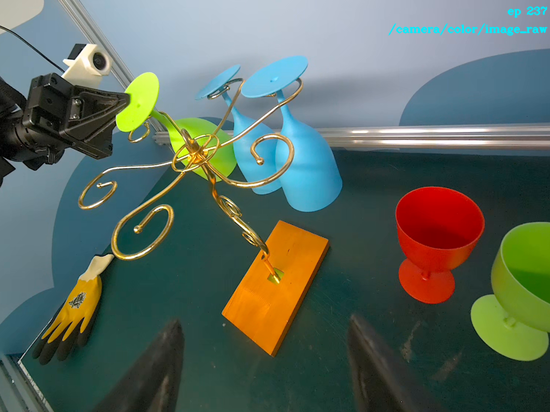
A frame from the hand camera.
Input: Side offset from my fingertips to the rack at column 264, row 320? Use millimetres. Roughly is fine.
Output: right by 7
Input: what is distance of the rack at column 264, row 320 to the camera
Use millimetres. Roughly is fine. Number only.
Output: 439
